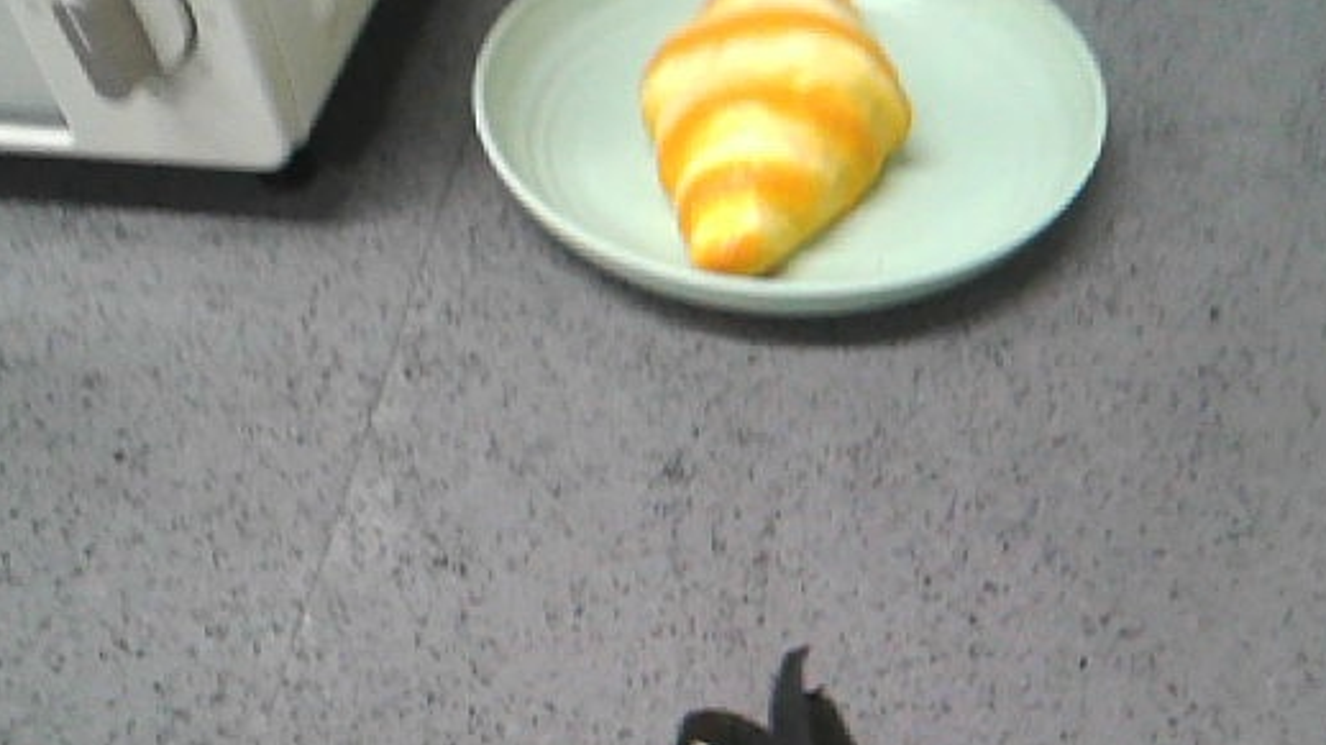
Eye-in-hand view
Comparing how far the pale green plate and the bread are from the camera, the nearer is the bread.
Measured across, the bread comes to 7.5 cm.
